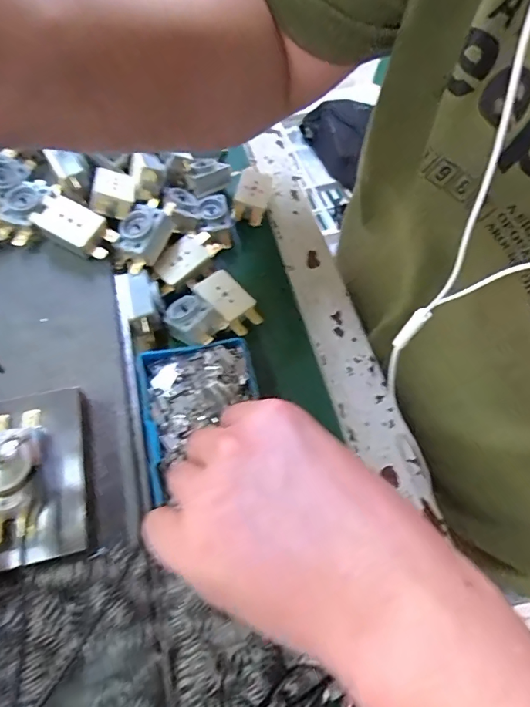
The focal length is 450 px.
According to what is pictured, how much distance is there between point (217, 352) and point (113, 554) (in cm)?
12.6

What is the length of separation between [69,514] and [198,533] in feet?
0.281

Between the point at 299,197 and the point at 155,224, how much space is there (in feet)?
0.465

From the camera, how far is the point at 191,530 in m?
0.169

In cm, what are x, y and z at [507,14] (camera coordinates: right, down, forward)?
(10.4, -14.6, 18.5)

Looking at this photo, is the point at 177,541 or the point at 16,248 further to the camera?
the point at 16,248

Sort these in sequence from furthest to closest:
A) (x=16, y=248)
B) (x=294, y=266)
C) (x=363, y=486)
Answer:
(x=294, y=266)
(x=16, y=248)
(x=363, y=486)

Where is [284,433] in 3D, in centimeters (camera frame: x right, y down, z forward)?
(0.7, 3.1, 18.4)

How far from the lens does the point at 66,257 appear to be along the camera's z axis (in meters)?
0.298

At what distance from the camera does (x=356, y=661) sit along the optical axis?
0.146 meters

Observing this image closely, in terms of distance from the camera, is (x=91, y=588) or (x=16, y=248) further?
(x=16, y=248)

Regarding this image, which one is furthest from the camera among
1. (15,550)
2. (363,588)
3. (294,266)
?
(294,266)

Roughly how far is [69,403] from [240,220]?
19.4 centimetres

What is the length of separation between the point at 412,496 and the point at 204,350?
15.6cm

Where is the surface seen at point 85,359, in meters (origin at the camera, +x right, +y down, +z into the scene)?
(-0.112, 0.003, 0.271)

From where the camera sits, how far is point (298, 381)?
1.019ft

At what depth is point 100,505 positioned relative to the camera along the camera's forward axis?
0.784 feet

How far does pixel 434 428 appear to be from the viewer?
0.314 metres

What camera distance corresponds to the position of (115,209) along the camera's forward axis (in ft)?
0.971

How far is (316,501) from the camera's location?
0.538 feet

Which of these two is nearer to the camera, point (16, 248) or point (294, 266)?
point (16, 248)

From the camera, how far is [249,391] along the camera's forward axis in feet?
0.939
